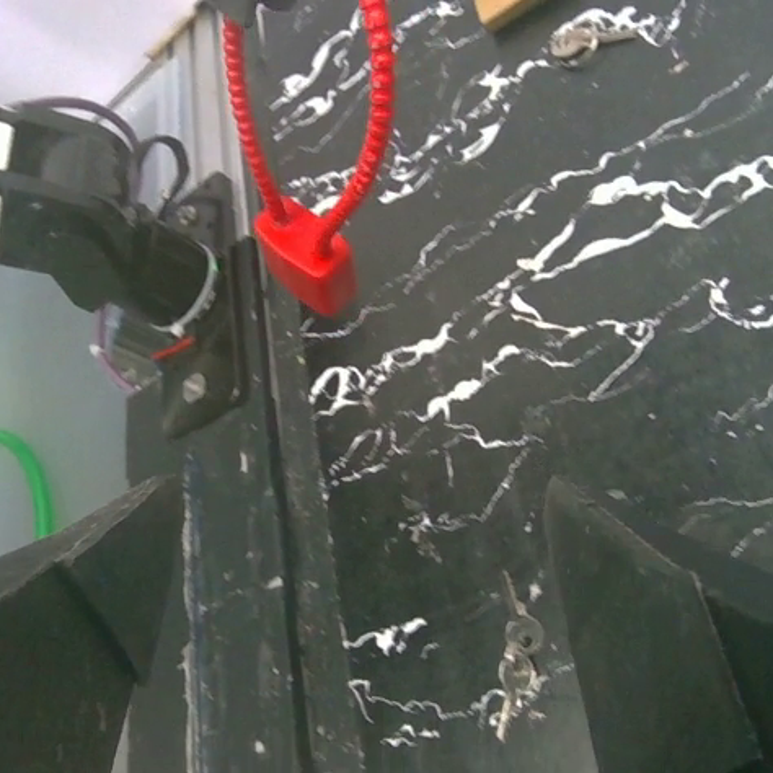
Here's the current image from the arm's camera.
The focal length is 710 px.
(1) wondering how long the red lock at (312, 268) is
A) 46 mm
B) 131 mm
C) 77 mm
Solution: A)
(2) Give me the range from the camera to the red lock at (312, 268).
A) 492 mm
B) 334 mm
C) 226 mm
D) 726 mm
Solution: C)
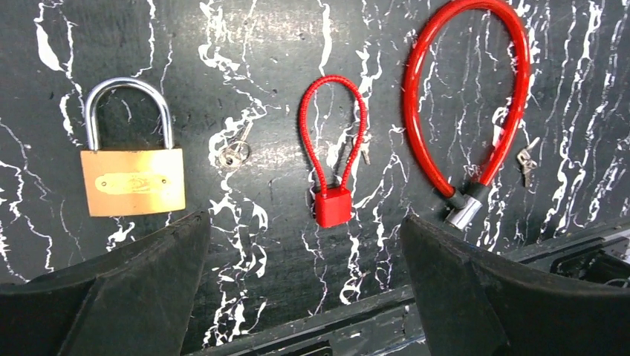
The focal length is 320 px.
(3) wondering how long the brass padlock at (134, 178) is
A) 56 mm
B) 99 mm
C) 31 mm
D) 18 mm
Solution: B)
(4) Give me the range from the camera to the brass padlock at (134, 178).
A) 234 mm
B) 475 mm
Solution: A)
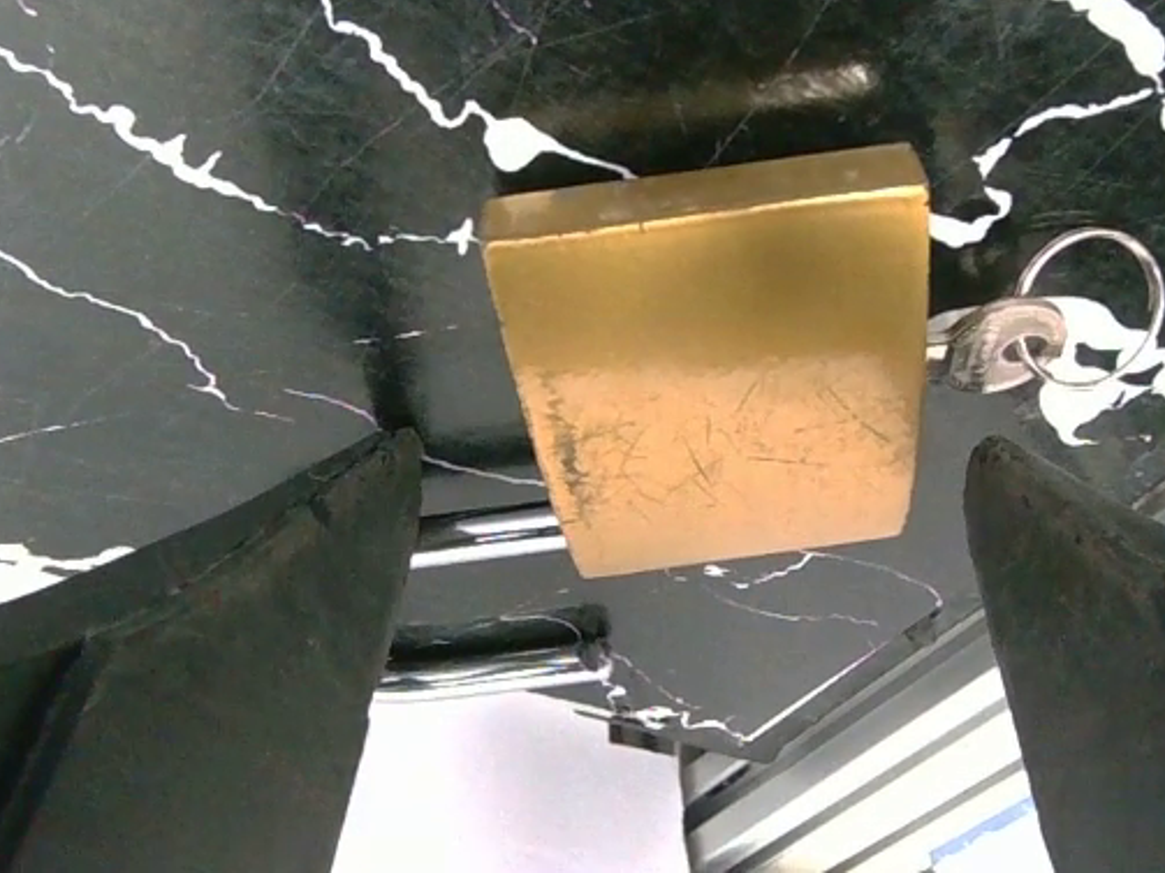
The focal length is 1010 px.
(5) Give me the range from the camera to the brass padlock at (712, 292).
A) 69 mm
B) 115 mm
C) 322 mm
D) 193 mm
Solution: B)
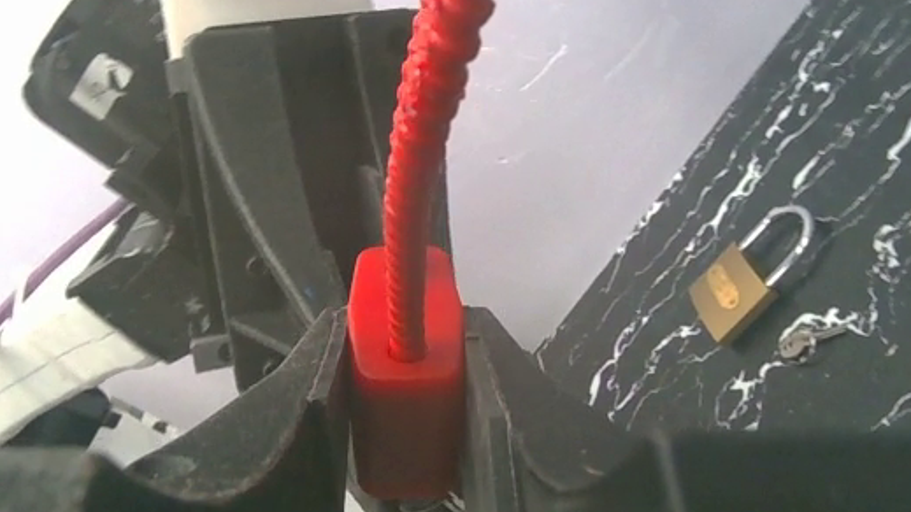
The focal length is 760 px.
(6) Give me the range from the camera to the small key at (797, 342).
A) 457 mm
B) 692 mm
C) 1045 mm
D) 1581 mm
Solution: A)
